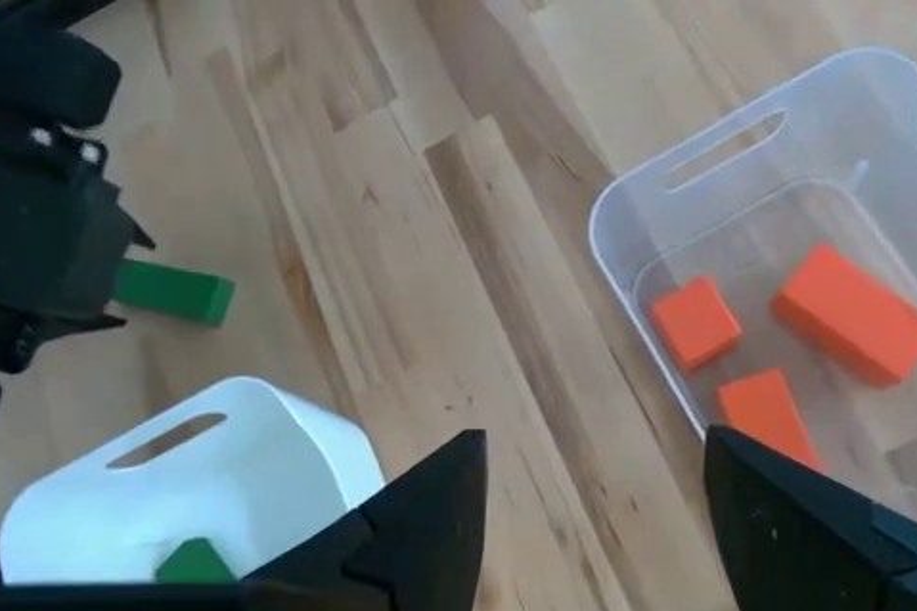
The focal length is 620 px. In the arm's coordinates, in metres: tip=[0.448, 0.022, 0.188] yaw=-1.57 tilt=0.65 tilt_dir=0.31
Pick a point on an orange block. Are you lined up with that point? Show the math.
Orange block: pixel (845, 313)
Going straight down, the gripper lands at: (656, 486)
Gap right in the image ~ 0.083 m
Gap up in the image ~ 0.070 m
Image right, in the arm's axes = (cos(yaw), sin(yaw)) = (cos(-1.57), sin(-1.57)) = (0.001, -1.000)
Image up, in the arm's axes = (-sin(yaw), cos(yaw)) = (1.000, 0.001)
Move = gap right * image right + gap up * image up = 0.083 * (0.001, -1.000) + 0.070 * (1.000, 0.001) = (0.070, -0.083) m
Target = tip + move = (0.448, 0.022) + (0.070, -0.083) = (0.518, -0.061) m
Length of the move = sqrt(0.070**2 + (-0.083)**2) = 0.109 m
Lined up (within 0.02 m)? 0.109 >= 0.02, so no
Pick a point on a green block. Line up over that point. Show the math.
Green block: pixel (159, 288)
Going straight down, the gripper lands at: (656, 486)
Gap right in the image ~ -0.275 m
Gap up in the image ~ 0.111 m
Image right, in the arm's axes = (cos(yaw), sin(yaw)) = (cos(-1.57), sin(-1.57)) = (0.001, -1.000)
Image up, in the arm's axes = (-sin(yaw), cos(yaw)) = (1.000, 0.001)
Move = gap right * image right + gap up * image up = -0.275 * (0.001, -1.000) + 0.111 * (1.000, 0.001) = (0.111, 0.275) m
Target = tip + move = (0.448, 0.022) + (0.111, 0.275) = (0.559, 0.297) m
Length of the move = sqrt(0.111**2 + 0.275**2) = 0.297 m
Already lined up (within 0.02 m)? 0.297 >= 0.02, so no
